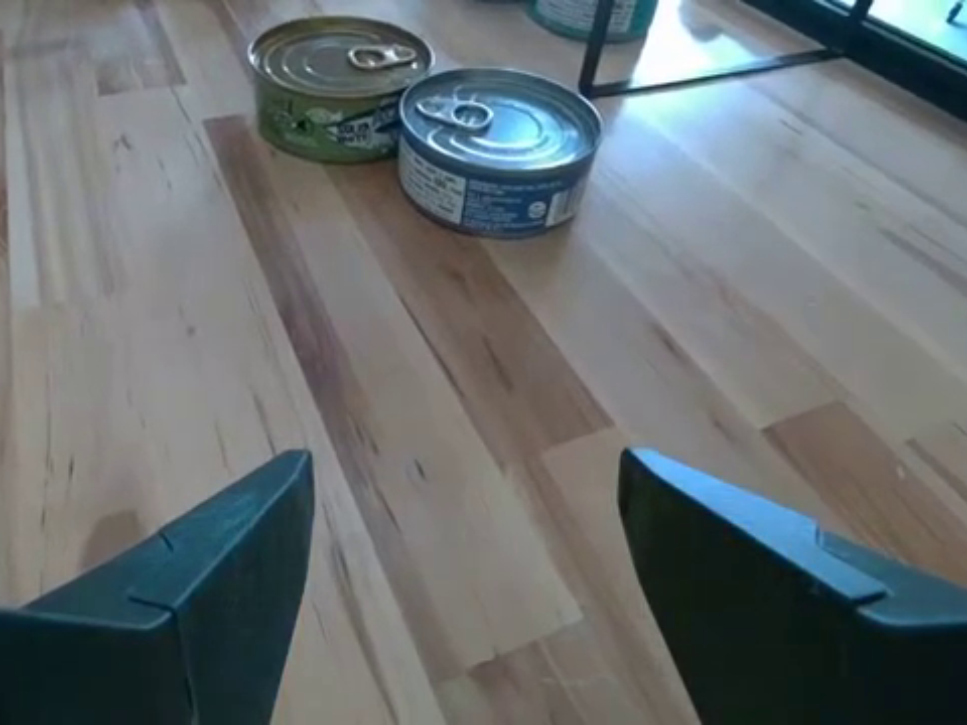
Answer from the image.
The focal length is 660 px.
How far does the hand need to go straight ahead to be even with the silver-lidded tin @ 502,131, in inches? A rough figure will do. 8 inches
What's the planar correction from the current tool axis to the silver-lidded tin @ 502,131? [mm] 25 millimetres to the right, 51 millimetres up
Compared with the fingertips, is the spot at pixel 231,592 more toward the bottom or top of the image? bottom
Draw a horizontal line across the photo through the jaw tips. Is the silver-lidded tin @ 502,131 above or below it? above
